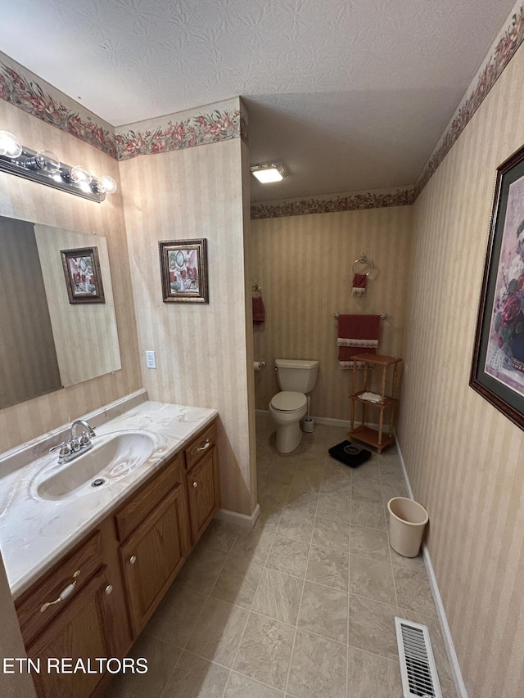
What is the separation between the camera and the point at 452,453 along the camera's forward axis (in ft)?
4.47

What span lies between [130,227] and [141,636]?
2.15m

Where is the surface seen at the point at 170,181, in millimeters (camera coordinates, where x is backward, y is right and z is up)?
(-1607, -521, 958)

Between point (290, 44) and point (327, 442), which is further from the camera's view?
point (327, 442)

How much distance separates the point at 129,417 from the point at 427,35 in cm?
222

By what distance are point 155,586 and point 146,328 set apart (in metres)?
1.37

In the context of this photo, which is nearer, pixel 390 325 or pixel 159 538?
pixel 159 538

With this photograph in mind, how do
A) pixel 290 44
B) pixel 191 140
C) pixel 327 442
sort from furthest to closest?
pixel 327 442 > pixel 191 140 > pixel 290 44

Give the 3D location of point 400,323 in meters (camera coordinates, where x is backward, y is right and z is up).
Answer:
(-2.81, 1.38, 0.25)

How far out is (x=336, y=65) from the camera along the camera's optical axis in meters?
1.19

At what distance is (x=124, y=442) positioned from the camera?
4.91ft

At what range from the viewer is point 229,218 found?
1525 mm

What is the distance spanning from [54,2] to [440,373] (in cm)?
223

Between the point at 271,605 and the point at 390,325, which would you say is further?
the point at 390,325

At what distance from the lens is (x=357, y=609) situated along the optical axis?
142 cm

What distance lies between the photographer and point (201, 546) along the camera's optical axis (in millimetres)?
1777

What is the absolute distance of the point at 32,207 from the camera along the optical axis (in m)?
1.27

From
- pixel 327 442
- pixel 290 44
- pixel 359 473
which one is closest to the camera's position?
pixel 290 44

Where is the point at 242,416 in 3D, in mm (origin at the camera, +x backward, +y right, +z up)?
(-1743, -119, -420)

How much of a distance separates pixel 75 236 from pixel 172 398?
3.51ft

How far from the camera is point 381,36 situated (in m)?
1.06

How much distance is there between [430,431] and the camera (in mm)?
1736

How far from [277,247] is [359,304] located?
107cm
